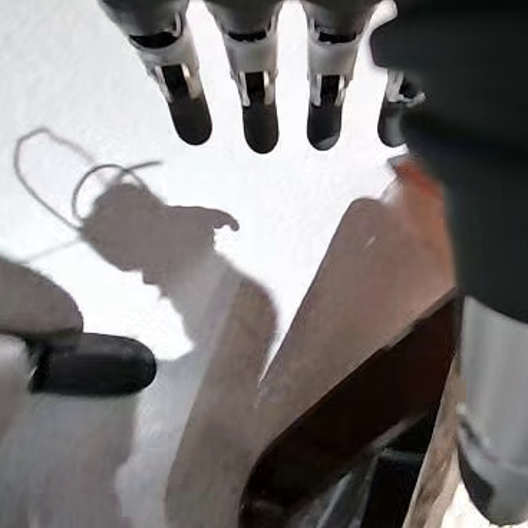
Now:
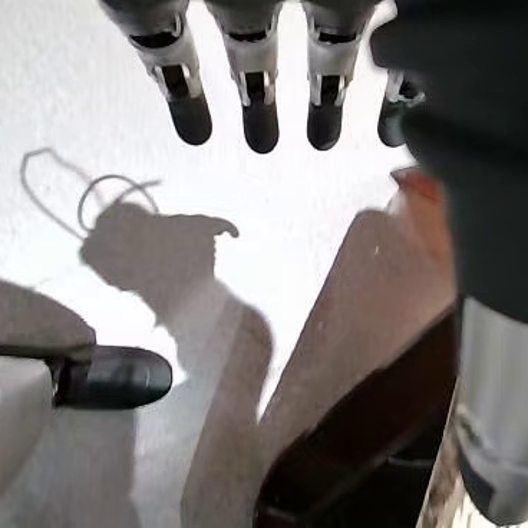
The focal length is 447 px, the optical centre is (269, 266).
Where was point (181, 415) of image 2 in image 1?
[167, 404]
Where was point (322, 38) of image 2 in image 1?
on the gripper
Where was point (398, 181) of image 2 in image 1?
[394, 169]
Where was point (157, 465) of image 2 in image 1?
[141, 454]
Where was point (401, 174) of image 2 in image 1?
[397, 161]
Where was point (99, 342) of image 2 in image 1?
[84, 328]
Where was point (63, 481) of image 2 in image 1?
[43, 470]
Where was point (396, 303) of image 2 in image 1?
[390, 293]
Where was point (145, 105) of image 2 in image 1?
[132, 83]
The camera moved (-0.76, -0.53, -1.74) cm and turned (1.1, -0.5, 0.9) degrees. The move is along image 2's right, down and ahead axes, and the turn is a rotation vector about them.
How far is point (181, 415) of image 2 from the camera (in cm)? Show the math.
In image 1: (167, 404)
Lens distortion: small
With the camera's turn undone = (167, 404) rotated by (-1.1, 0.5, -0.9) degrees = (173, 415)
Parallax in x = 173 - 181 = -8 px, too small to triangulate
Estimated depth ≈ 54.4 cm
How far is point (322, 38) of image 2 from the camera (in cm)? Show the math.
In image 1: it moves with the camera, so can't triangulate
Estimated depth ≈ 14.0 cm
